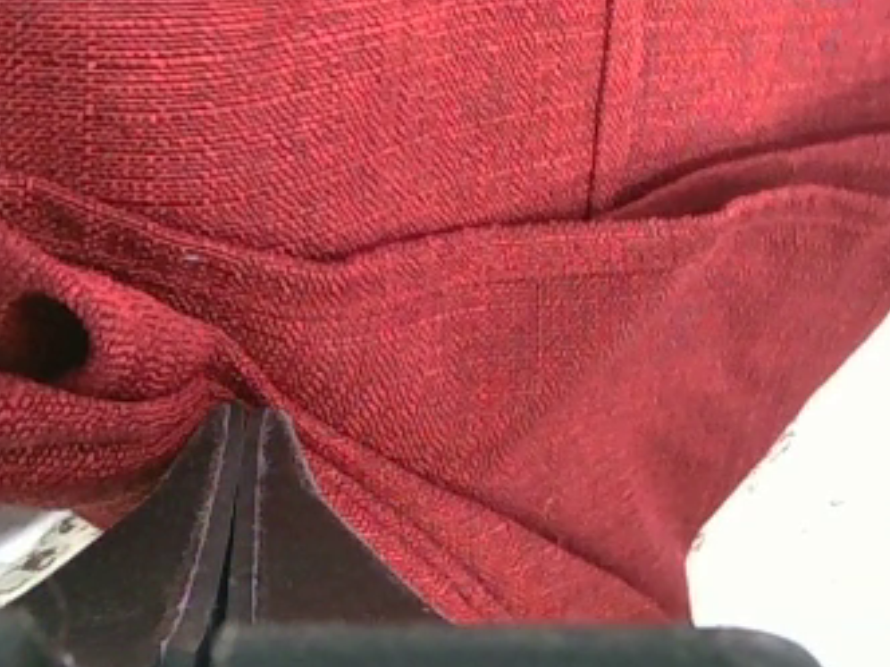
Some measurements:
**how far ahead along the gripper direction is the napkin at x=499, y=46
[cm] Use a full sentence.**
The gripper's remaining advance to be level with the napkin at x=499, y=46 is 5.1cm.

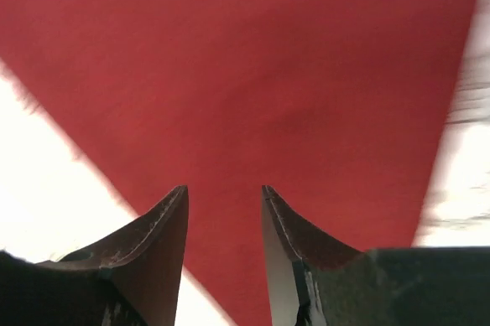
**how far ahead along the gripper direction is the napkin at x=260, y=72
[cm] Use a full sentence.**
The gripper's remaining advance to be level with the napkin at x=260, y=72 is 9.3cm.

